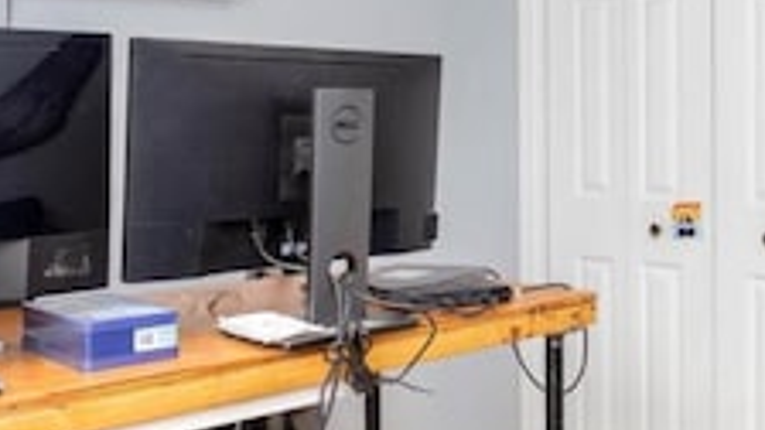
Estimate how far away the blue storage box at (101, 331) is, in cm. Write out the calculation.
Edge pixels: (22, 331), (179, 331)
True span ≈ 21.9 cm
Span in pixels = 179 - 22 = 157 px
Focal length ≈ 1080 px
Depth = focal length × true span / span in pixels = 1080 × 21.9 / 157 = 150.6 cm
